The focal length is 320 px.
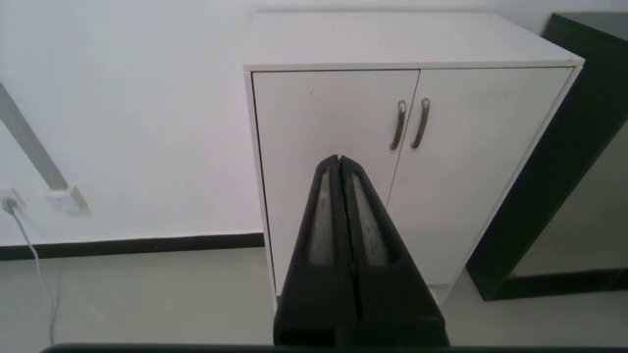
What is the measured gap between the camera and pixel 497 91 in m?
0.45

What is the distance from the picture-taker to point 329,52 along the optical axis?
0.43 metres

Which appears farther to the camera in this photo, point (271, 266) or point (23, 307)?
point (23, 307)

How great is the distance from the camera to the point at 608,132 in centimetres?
53.5

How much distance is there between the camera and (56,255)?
0.96 m

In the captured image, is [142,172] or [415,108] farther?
[142,172]

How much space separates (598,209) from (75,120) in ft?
3.71

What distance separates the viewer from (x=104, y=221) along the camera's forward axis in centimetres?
89.6

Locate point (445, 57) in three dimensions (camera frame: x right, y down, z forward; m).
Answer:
(0.177, -0.162, 0.428)

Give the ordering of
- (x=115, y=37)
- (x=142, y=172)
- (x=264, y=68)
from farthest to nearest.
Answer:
(x=142, y=172), (x=115, y=37), (x=264, y=68)

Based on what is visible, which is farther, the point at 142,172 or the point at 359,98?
the point at 142,172

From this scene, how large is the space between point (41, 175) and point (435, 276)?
0.97 m

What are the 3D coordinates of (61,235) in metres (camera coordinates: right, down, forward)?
(-0.725, 0.165, 0.920)

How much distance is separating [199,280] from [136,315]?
17.9 centimetres

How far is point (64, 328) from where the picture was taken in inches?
33.17

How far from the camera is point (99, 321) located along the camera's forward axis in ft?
2.81

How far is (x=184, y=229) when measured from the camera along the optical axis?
0.95 metres

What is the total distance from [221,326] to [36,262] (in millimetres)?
588

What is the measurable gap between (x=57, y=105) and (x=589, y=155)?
3.376 feet

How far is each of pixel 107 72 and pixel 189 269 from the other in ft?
1.92

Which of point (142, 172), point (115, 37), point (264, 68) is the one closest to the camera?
point (264, 68)

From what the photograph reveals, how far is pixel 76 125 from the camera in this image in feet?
2.28

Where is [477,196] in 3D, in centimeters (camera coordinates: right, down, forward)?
(31.0, 3.3, 60.6)
